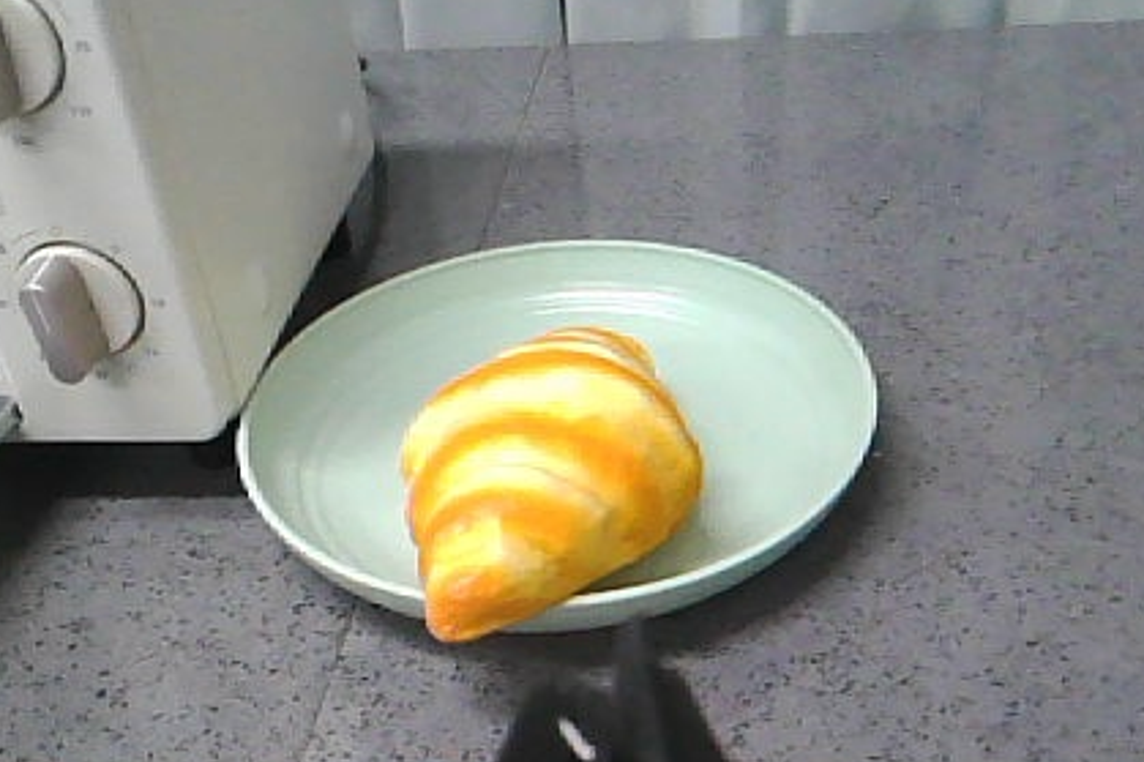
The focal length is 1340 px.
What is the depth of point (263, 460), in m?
0.41
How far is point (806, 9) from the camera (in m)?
0.73
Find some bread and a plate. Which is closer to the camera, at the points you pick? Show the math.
Bread: pixel (550, 465), depth ~ 33.7 cm
Plate: pixel (763, 364), depth ~ 45.2 cm
Compare the depths: 33.7 < 45.2
Closer: bread
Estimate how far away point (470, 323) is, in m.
0.48
